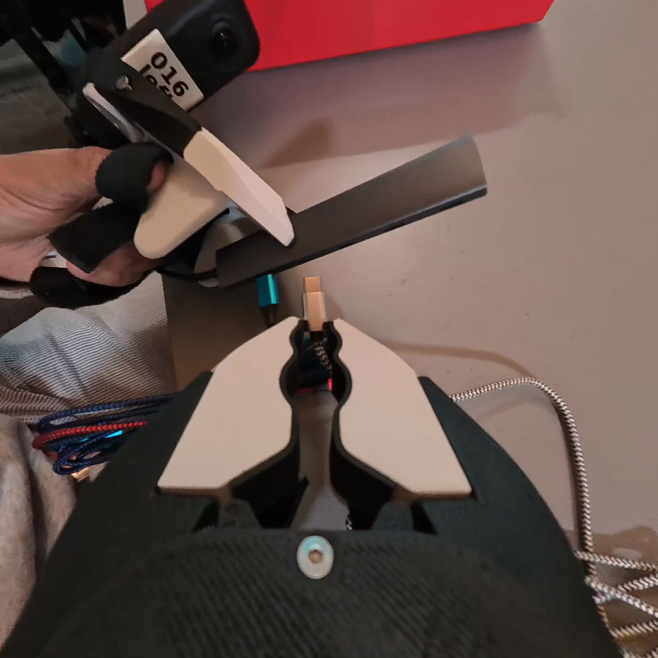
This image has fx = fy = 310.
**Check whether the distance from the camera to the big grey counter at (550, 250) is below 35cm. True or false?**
true

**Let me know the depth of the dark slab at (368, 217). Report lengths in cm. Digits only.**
12.7

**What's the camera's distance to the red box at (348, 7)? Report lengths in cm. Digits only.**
22.3

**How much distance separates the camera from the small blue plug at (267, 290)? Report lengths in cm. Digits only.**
14.6

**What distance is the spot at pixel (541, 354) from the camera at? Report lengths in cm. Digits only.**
18.7

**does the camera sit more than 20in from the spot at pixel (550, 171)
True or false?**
false

